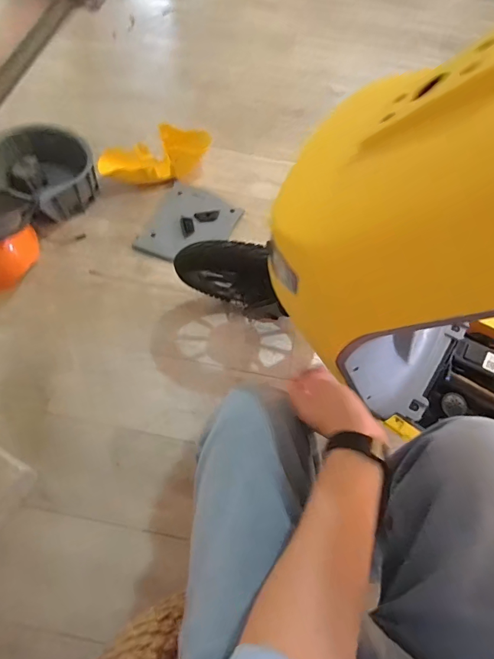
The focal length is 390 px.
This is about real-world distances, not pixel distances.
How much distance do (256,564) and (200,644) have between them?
0.286ft

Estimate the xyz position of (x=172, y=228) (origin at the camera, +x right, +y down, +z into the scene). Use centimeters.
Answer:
(-22.1, -30.0, 115.4)

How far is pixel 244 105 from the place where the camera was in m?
1.415

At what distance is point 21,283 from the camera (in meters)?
1.077

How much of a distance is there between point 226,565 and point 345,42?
2114 mm

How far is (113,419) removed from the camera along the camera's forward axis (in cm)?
91.9

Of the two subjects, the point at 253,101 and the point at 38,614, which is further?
the point at 253,101

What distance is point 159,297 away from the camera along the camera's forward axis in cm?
108.0

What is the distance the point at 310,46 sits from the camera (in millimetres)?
1748

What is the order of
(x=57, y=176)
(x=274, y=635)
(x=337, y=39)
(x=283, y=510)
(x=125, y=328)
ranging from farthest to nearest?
(x=337, y=39) → (x=57, y=176) → (x=125, y=328) → (x=283, y=510) → (x=274, y=635)

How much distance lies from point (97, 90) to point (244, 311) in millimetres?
1171

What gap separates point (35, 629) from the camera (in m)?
0.774

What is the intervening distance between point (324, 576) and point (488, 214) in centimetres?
32.7

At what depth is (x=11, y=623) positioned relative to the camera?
2.493ft

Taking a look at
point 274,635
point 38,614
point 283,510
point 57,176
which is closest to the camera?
point 274,635

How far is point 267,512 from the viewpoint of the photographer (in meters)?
0.400

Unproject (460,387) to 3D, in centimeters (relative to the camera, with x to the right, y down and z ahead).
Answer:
(41.9, 11.3, 76.8)

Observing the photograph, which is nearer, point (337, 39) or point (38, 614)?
point (38, 614)

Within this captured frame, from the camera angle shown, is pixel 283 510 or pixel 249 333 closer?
pixel 283 510

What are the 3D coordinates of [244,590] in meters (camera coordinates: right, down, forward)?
(-0.002, 0.245, 0.367)

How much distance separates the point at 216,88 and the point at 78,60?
56.9 cm

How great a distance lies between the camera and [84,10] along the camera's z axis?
1.642 m

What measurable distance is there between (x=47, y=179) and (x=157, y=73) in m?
0.675
